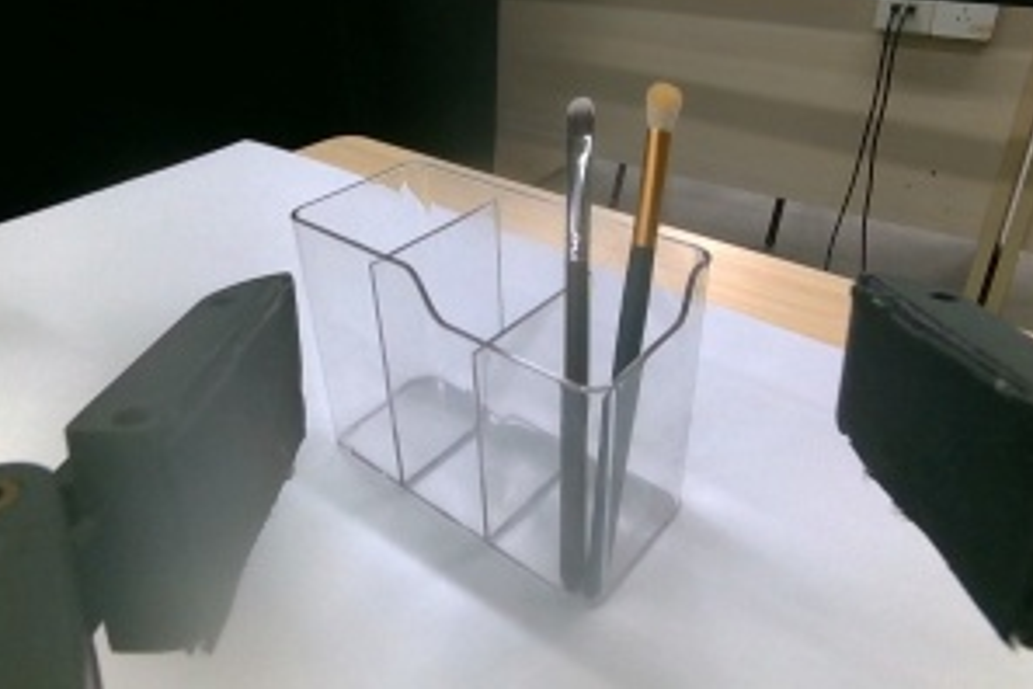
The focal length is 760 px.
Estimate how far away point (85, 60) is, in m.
1.224
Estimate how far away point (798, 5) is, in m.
1.328
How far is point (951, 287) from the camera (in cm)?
149.9
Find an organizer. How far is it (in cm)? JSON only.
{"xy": [540, 454], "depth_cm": 21.3}
